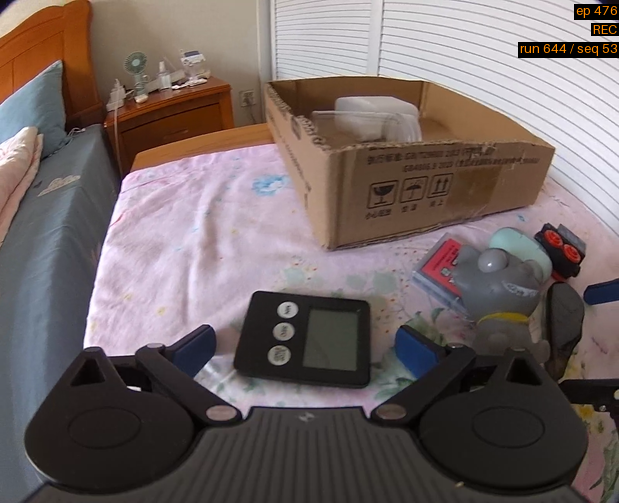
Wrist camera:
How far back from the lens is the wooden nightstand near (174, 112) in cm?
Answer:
approximately 83.6 centimeters
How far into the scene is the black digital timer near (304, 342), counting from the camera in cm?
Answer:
approximately 14.4 centimeters
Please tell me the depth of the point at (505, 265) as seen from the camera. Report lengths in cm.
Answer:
approximately 12.3 centimeters
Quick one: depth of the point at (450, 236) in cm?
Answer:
approximately 20.8 centimeters
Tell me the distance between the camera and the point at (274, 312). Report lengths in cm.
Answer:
approximately 15.5 centimeters
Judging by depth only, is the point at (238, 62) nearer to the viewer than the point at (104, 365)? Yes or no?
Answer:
no
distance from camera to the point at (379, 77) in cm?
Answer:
approximately 34.2 centimeters
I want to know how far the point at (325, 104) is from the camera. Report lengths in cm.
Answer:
approximately 35.1 centimeters
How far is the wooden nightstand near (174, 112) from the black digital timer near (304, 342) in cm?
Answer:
approximately 99.8 centimeters
